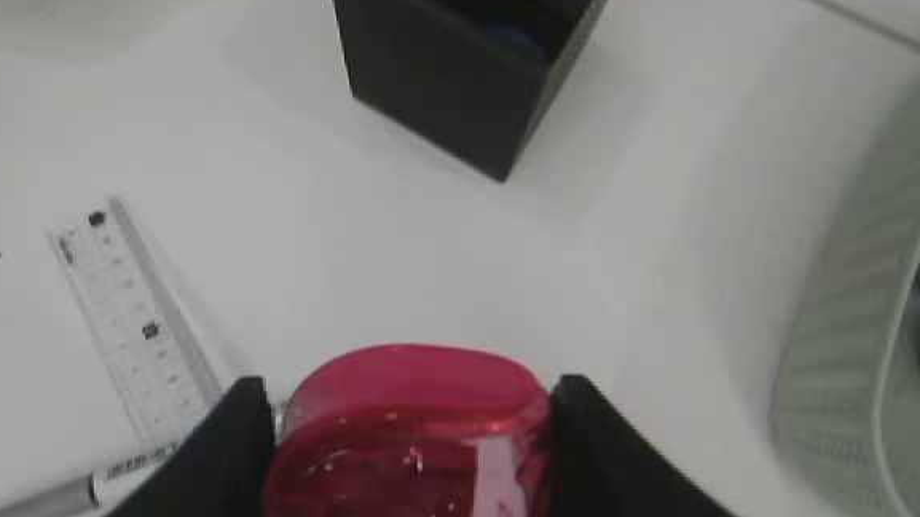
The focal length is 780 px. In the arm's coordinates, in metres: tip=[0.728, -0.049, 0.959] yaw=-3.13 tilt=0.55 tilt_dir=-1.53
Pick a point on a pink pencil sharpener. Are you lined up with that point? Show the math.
Pink pencil sharpener: pixel (412, 474)
Where the gripper would land: (405, 397)
Error right in the picture ~ 0.001 m
Error up in the picture ~ -0.008 m
Picture right, in the arm's axes = (cos(yaw), sin(yaw)) = (cos(-3.13), sin(-3.13)) = (-1.000, -0.012)
Picture up, in the arm's axes = (-sin(yaw), cos(yaw)) = (0.012, -1.000)
Move = error right * picture right + error up * picture up = 0.001 * (-1.000, -0.012) + (-0.008) * (0.012, -1.000) = (-0.001, 0.008) m
Goal = tip + move = (0.728, -0.049) + (-0.001, 0.008) = (0.727, -0.041) m
Distance to move = sqrt((-0.001)**2 + 0.008**2) = 0.008 m
Lined up (within 0.02 m)? 0.008 < 0.02, so yes
